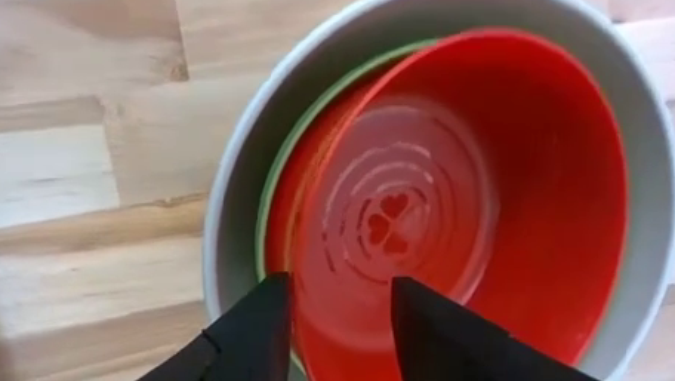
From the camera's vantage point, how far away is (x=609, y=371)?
17.6cm

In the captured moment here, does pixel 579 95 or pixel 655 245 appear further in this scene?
pixel 655 245

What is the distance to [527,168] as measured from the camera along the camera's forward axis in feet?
0.589

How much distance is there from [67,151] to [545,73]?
0.570 feet

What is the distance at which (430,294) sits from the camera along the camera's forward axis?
95 millimetres

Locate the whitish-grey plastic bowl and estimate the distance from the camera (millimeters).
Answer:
[643, 116], 174 millimeters

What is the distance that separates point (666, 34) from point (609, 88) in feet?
0.379

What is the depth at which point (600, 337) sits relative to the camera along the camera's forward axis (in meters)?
0.179

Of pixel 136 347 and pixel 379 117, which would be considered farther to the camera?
pixel 136 347

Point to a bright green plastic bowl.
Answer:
(271, 206)

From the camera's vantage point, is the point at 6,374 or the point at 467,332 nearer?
the point at 467,332

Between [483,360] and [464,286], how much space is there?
12.7cm

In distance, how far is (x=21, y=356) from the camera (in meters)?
0.186

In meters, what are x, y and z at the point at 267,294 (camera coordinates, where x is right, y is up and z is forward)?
(-0.014, -0.020, 0.092)

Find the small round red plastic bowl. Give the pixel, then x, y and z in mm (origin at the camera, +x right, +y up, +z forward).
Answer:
(458,221), at (46, -12, 187)

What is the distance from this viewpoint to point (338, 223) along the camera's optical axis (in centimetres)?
17.0

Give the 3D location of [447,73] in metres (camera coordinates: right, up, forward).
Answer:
(0.035, 0.037, 0.157)

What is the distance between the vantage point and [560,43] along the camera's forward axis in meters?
0.166

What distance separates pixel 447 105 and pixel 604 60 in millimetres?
53

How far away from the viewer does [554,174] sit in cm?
17.4
